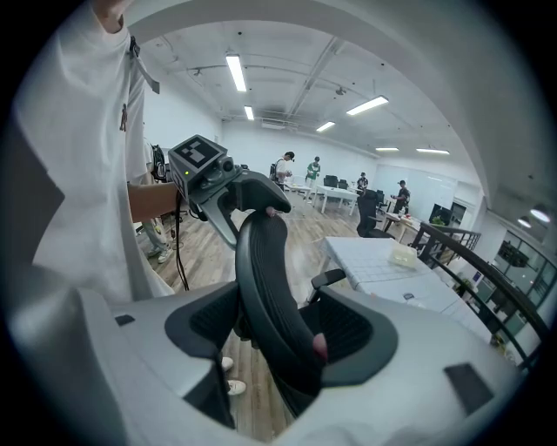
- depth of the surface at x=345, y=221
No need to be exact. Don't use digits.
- eleven feet
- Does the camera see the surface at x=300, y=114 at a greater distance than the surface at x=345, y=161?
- no
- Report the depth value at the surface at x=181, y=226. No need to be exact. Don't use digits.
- seven feet
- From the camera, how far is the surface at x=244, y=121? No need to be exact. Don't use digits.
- sixteen feet
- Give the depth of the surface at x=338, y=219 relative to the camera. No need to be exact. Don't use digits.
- twelve feet
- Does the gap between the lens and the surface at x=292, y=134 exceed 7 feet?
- yes
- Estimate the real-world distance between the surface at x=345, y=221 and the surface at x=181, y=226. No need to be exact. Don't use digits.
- thirteen feet
